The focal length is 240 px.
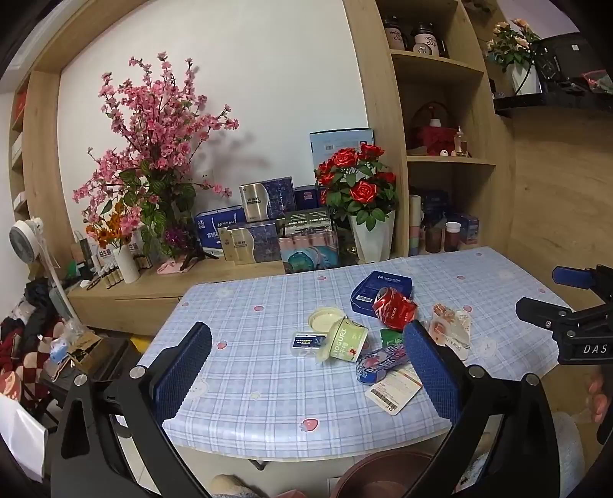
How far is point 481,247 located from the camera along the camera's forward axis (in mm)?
776

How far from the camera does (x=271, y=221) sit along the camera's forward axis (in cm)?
94.4

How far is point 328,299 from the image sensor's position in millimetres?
637

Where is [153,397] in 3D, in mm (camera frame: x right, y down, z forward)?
(-52, 49, 57)

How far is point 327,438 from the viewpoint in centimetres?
28.2

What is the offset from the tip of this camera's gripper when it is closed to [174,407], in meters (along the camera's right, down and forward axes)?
(-0.050, 0.024, -0.065)

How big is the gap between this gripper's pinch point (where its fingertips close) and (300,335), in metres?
0.37

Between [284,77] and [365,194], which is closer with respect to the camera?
[365,194]

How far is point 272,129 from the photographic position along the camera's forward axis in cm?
96.8

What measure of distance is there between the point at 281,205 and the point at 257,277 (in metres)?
0.32

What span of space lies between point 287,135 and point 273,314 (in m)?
0.80

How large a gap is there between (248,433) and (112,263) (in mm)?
1233

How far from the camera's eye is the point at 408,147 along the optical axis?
90.4 centimetres

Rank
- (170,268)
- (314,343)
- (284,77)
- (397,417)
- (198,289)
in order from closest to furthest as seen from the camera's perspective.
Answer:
1. (397,417)
2. (314,343)
3. (198,289)
4. (284,77)
5. (170,268)

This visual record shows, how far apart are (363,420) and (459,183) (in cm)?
108.9

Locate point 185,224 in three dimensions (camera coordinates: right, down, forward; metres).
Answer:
(-0.577, -0.147, 1.033)

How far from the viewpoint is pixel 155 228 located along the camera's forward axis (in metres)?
1.01

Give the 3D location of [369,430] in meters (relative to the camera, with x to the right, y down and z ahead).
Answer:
(0.100, 0.274, 0.283)

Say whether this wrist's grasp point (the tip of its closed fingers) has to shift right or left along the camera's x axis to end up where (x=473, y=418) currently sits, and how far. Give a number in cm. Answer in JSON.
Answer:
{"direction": "right", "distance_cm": 5.0}

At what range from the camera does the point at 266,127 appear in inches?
37.99

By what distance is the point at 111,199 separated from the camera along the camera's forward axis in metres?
0.77

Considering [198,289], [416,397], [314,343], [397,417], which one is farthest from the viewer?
[198,289]

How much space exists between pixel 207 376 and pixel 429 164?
119.7 cm

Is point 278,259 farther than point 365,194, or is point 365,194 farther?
point 278,259

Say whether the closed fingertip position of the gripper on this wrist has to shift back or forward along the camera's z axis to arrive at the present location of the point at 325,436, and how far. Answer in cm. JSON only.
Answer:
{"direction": "forward", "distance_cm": 15.6}

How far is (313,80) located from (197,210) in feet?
2.85
